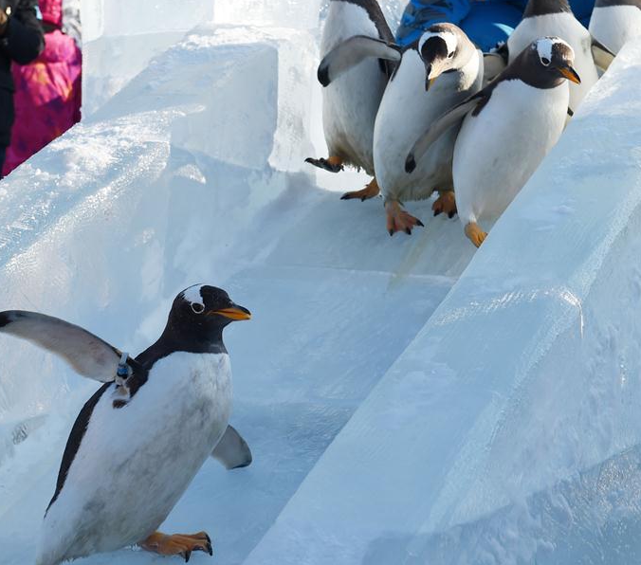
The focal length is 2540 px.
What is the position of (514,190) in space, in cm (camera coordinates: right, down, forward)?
(49, -23, 636)

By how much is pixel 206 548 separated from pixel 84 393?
138 cm

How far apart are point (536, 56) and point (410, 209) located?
1.60 meters

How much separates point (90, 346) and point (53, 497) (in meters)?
0.35

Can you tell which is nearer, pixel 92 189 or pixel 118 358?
pixel 118 358

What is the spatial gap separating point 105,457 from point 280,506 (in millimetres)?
698

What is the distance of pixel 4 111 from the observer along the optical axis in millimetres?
9465

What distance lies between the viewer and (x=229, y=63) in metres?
7.77

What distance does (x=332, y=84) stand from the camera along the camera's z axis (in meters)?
7.53

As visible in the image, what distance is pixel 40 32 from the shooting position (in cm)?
938

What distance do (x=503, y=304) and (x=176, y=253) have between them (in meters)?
2.34

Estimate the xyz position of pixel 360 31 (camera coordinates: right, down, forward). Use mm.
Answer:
(119, -743, 7529)

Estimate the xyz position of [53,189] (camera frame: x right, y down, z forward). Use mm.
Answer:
(-690, -241, 6568)

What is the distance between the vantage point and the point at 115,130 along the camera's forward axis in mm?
7096

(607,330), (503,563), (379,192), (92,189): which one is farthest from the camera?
(379,192)

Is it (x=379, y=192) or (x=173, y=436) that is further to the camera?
(x=379, y=192)

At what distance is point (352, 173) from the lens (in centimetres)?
938

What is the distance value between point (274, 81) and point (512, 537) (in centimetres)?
394

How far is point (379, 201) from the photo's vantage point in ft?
26.0

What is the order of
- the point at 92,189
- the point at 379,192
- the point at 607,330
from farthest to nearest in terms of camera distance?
1. the point at 379,192
2. the point at 92,189
3. the point at 607,330

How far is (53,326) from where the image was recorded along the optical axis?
466cm

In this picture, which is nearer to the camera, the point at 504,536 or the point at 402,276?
the point at 504,536

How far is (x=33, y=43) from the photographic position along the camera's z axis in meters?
9.30
